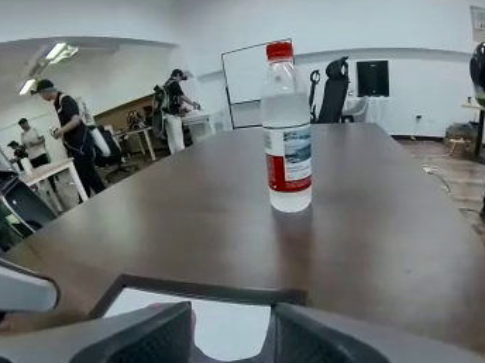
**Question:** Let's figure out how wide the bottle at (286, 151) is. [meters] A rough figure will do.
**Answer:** 0.06 m

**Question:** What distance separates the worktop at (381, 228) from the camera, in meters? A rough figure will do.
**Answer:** 0.24 m

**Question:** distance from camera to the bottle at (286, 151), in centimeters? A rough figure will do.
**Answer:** 26 cm

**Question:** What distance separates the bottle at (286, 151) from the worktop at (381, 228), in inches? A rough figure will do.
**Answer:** 6 in

